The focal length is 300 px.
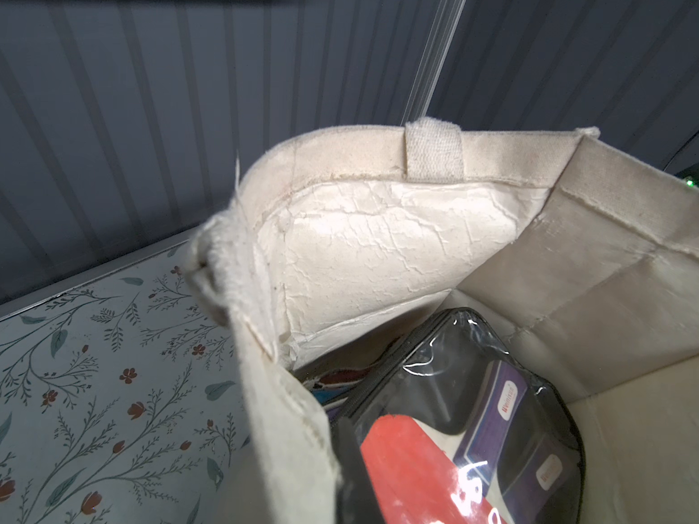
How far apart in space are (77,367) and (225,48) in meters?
0.391

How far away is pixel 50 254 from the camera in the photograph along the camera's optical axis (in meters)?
0.358

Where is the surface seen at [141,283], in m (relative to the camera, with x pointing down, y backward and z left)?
(0.028, -0.395, 0.285)

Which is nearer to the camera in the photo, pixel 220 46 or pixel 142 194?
pixel 220 46

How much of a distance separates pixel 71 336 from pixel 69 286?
73 millimetres

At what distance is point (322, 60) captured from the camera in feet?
1.584

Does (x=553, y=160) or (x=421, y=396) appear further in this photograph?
(x=421, y=396)

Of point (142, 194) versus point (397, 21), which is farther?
point (397, 21)

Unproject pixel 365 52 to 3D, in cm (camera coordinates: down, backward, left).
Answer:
(-34.7, -54.1, -2.6)

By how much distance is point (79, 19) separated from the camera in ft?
0.866

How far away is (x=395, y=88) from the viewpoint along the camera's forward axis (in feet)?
2.168

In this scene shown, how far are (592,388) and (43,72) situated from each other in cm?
55.7

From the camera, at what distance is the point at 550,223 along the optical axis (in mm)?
196

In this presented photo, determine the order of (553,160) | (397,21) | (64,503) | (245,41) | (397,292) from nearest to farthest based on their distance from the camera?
(553,160)
(397,292)
(64,503)
(245,41)
(397,21)

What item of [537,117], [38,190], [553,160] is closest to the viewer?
[553,160]

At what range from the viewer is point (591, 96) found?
21.67 inches

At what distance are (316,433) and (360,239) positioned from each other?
0.110m

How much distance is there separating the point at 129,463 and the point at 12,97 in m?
0.341

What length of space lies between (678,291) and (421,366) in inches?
5.91

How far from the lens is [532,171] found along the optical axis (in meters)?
0.174

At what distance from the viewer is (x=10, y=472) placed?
0.822 feet

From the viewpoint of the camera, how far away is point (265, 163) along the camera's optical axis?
11.9 cm

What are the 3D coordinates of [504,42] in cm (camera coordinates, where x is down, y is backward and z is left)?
(-38.8, -59.6, -29.1)
